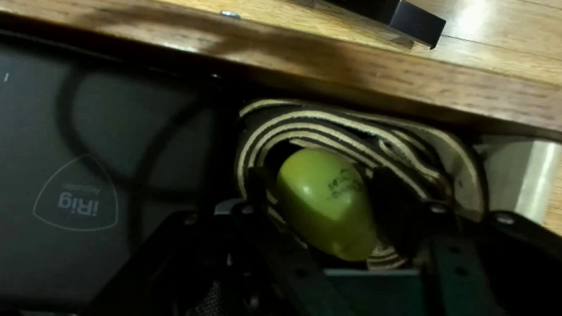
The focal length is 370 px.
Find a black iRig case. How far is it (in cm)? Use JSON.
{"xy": [76, 178], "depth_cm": 15.6}
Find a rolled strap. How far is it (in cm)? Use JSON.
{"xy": [319, 122], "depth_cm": 17.7}
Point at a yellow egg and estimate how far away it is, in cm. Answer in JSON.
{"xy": [325, 202], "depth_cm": 15.2}
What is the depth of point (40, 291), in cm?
15.6
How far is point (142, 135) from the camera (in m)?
0.161
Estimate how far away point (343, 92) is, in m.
0.144
